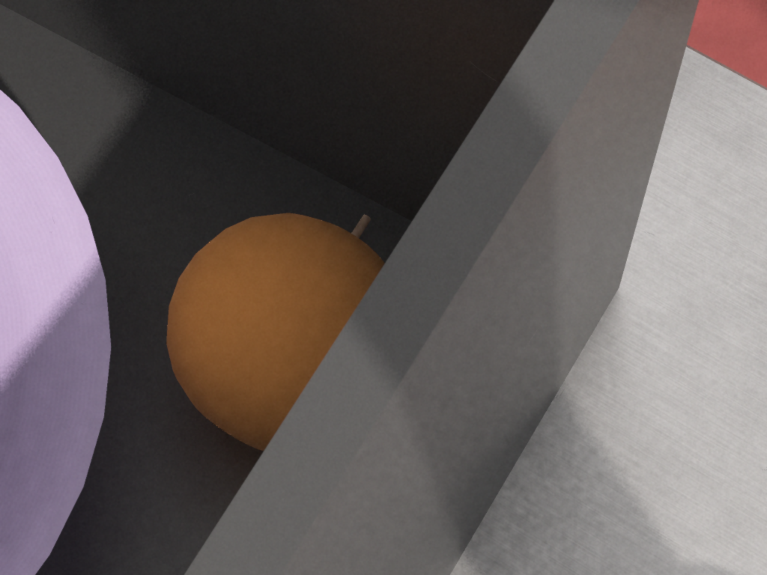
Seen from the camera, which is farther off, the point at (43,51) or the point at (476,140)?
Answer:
the point at (43,51)
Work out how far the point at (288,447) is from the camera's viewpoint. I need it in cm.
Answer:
33.3 centimeters
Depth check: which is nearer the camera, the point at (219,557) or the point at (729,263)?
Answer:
the point at (219,557)
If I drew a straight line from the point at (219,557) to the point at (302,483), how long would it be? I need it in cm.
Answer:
1.8 centimeters
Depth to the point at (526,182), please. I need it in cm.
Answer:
35.4 centimeters
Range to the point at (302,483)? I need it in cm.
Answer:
33.0 centimeters
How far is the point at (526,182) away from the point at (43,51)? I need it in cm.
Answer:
29.6 centimeters
